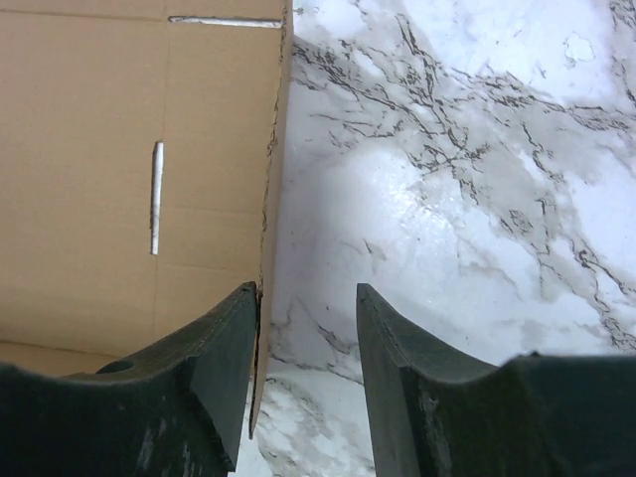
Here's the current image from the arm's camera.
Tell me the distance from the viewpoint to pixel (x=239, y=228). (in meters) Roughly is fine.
Estimated at 0.20 m.
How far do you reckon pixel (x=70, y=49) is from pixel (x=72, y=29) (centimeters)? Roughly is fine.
They're about 1 cm apart.
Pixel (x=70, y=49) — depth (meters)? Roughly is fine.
Somewhere near 0.20 m.
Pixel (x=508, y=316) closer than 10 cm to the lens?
No.
